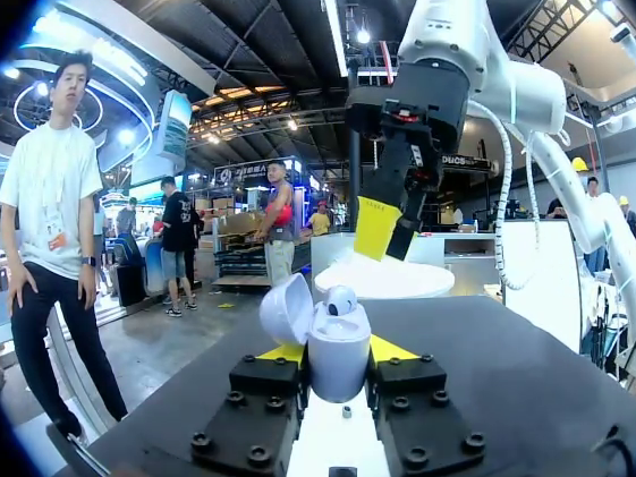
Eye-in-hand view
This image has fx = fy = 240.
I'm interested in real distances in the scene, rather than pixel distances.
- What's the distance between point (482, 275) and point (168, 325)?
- 298 centimetres
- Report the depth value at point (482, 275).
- 177 centimetres
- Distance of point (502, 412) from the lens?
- 15 centimetres
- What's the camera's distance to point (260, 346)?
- 40 centimetres
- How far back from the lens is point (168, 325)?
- 186 centimetres
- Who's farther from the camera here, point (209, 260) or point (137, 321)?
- point (209, 260)
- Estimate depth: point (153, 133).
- 301 centimetres
